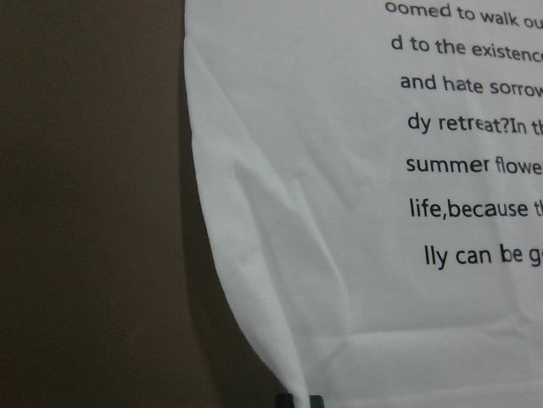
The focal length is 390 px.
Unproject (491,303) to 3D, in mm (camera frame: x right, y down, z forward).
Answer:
(104, 46, 186)

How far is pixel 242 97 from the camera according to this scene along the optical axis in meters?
0.187

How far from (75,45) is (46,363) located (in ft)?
0.443

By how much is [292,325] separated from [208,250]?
48 millimetres

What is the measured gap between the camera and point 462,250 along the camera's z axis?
0.190 m

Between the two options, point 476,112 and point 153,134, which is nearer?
point 153,134

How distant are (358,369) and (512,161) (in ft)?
0.445

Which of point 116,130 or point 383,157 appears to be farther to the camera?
point 383,157

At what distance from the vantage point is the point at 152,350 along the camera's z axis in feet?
0.508

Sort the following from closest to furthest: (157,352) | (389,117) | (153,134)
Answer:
1. (157,352)
2. (153,134)
3. (389,117)

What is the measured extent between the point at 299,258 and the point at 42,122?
124mm

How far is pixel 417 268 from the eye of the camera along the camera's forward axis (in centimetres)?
18.3

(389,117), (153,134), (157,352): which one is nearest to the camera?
(157,352)

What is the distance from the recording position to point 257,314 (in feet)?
0.519

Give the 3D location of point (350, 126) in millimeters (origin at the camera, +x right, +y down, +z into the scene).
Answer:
(39, -39, 194)

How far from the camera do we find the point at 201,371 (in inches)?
6.16

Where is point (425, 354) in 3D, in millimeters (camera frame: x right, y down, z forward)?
(68, 65, 174)

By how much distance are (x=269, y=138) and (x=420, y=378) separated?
0.411 feet

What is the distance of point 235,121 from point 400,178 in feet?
0.277

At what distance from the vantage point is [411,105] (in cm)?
20.4

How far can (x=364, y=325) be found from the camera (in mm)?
172

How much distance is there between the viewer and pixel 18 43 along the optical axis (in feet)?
0.568

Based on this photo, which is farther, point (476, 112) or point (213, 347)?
point (476, 112)
